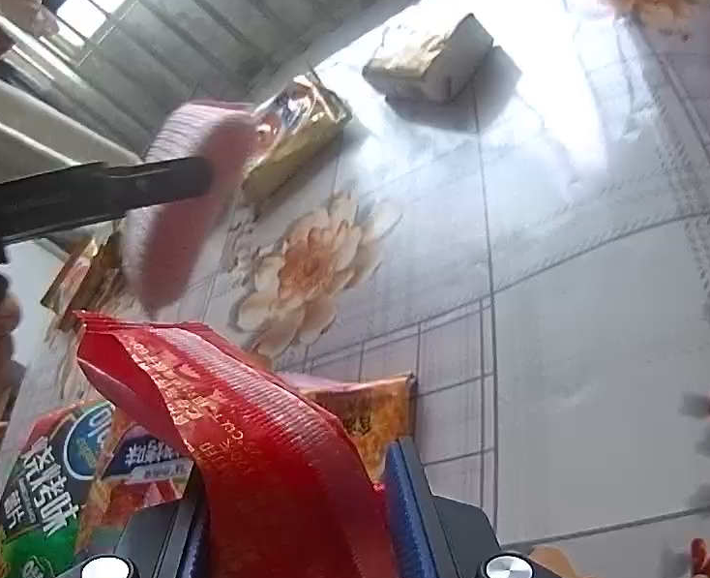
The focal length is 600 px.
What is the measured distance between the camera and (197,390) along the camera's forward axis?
11.5 centimetres

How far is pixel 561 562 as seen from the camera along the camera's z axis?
0.159 m

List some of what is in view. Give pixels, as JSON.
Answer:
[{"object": "red mesh bag", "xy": [279, 454]}]

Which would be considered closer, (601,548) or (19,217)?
(601,548)

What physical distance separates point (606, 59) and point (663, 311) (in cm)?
14.8

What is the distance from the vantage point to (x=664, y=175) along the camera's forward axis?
20.9 cm

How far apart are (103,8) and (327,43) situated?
88.6 cm

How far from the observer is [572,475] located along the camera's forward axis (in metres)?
0.174

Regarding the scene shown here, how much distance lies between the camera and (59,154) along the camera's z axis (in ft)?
4.226

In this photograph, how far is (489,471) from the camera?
195 millimetres

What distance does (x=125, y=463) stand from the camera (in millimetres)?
238

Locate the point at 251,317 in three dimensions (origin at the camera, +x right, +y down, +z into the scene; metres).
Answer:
(-0.062, 0.017, 0.351)

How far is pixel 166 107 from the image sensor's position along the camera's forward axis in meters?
2.329

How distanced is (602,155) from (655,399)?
0.375 ft

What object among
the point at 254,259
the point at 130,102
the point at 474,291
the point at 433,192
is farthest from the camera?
the point at 130,102

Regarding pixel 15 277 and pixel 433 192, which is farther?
pixel 15 277

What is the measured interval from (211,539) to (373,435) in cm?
13.4

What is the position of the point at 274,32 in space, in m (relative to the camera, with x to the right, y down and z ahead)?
(-0.289, -0.962, 2.075)
